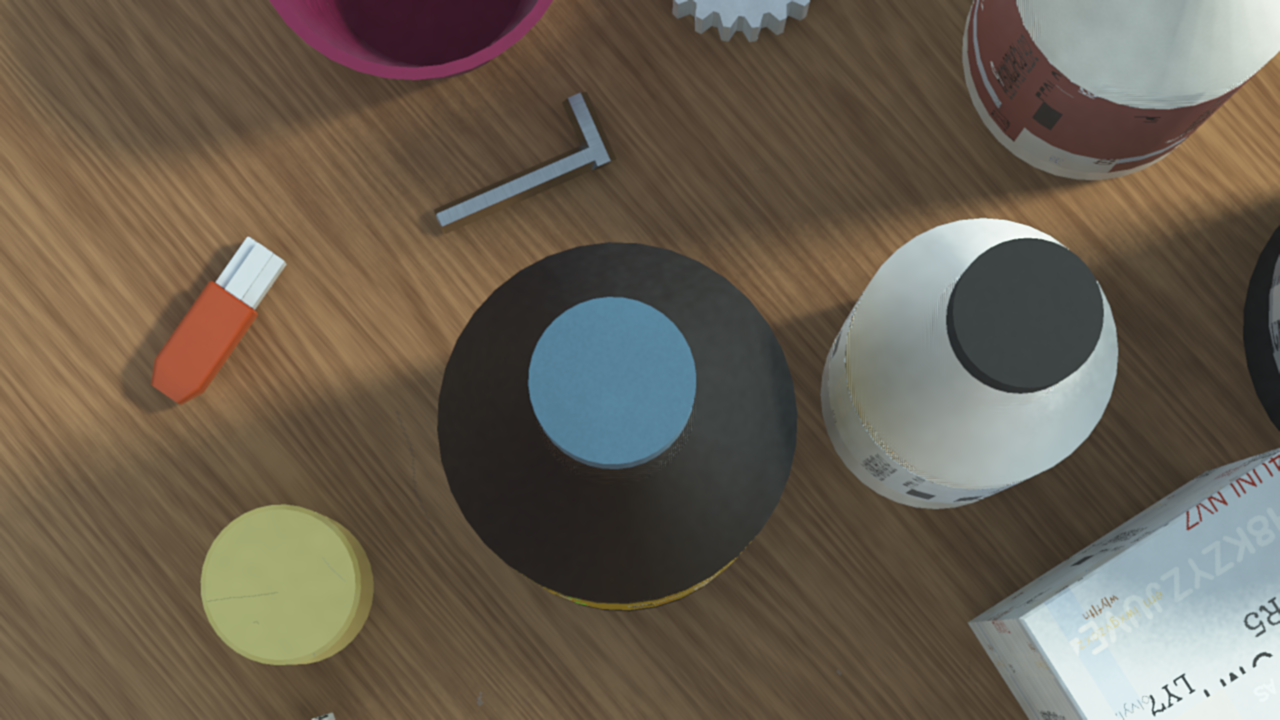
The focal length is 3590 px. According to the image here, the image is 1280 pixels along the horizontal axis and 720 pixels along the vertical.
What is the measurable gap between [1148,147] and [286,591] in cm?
24.1

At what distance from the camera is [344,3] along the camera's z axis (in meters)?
0.947

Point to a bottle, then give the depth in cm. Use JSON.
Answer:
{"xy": [969, 364], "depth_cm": 71.8}

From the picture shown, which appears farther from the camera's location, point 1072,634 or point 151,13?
point 151,13

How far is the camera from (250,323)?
0.940 m

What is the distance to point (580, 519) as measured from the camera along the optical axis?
0.720m

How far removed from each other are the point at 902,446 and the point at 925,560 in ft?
0.474

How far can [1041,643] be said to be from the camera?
80.8cm

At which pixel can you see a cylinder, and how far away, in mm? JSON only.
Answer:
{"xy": [286, 585], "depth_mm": 895}

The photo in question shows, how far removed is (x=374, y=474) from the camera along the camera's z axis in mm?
942

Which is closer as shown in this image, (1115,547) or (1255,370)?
(1115,547)

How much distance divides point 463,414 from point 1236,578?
18.7cm

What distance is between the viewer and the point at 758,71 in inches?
37.40

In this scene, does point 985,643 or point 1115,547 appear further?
point 985,643

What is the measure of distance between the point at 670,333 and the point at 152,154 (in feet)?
1.109

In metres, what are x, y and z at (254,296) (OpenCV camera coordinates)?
(-0.101, -0.017, 0.936)

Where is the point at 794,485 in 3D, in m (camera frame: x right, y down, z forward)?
(0.041, 0.033, 0.941)

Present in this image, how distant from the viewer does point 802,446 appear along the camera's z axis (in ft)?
3.090

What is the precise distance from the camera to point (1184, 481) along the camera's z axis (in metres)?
0.941
